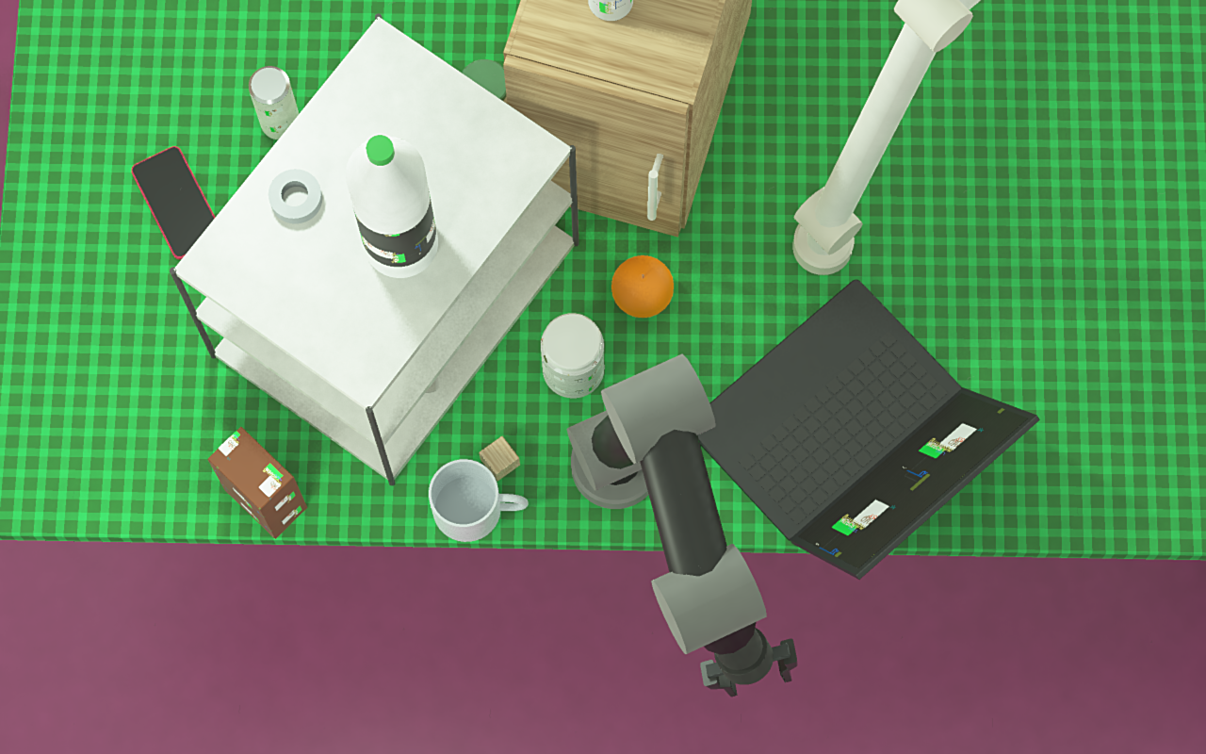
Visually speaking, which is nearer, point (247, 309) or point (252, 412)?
point (247, 309)

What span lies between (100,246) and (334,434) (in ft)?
1.345

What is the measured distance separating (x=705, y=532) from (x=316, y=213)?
68.9cm

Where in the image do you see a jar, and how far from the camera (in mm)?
(572, 355), 3470 mm

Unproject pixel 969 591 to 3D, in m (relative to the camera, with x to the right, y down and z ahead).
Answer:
(0.582, 0.340, 4.399)

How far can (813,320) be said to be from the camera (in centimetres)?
360.4

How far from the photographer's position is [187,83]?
12.185 ft

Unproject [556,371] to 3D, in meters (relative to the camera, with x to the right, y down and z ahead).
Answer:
(-0.059, -0.007, 3.485)

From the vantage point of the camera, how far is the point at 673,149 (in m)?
3.350

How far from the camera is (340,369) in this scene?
3.238 metres

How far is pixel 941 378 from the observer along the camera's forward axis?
3581mm

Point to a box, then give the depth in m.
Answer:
(257, 483), 3.393 m

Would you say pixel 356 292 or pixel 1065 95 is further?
pixel 1065 95

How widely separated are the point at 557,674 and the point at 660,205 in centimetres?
107.3

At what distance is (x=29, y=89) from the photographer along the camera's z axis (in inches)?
146.17

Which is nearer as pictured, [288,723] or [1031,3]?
[1031,3]

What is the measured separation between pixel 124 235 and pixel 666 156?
0.762m

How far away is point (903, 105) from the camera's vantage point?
127.50 inches

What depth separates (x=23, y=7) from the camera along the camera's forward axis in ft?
12.291
